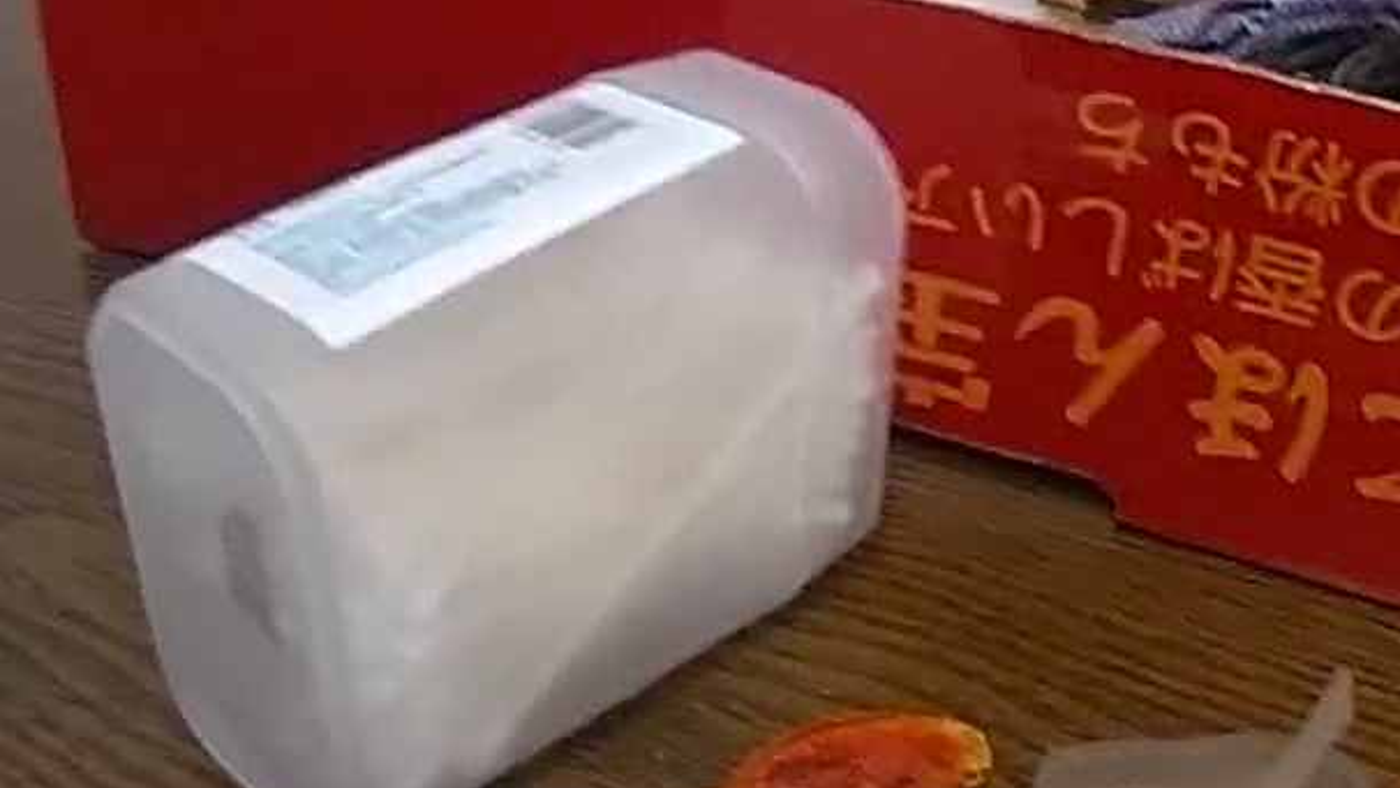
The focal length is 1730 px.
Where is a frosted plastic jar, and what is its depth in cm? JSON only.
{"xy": [495, 444], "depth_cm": 16.7}
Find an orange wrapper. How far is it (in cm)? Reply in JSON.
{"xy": [858, 782], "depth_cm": 18.3}
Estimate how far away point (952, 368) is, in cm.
23.3
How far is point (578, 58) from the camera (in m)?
0.234
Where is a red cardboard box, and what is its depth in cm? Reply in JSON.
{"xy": [1396, 375], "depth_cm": 20.0}
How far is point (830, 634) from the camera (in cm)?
21.8
